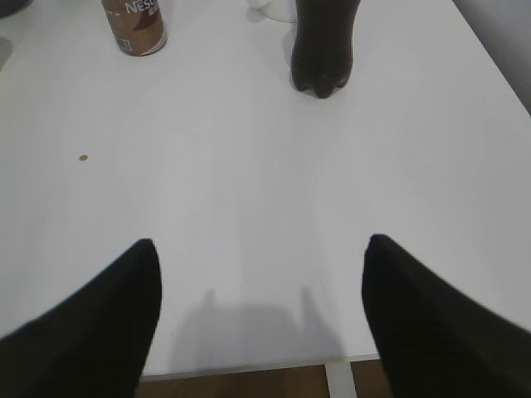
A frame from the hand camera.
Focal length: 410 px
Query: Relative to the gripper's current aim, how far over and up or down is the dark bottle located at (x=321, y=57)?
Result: Right 5.6 centimeters / up 2.6 centimeters.
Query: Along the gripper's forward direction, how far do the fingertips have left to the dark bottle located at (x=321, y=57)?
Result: Approximately 27.2 centimeters.
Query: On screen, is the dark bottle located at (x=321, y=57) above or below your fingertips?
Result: Above.
